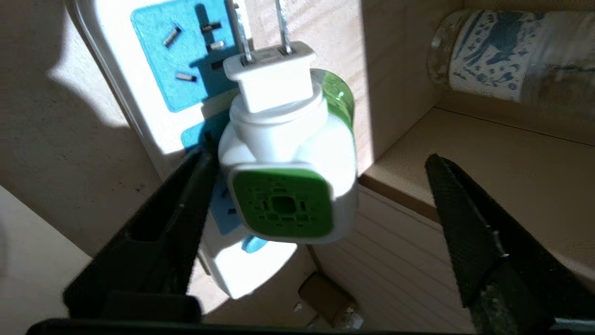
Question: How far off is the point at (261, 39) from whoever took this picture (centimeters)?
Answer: 14.4 centimeters

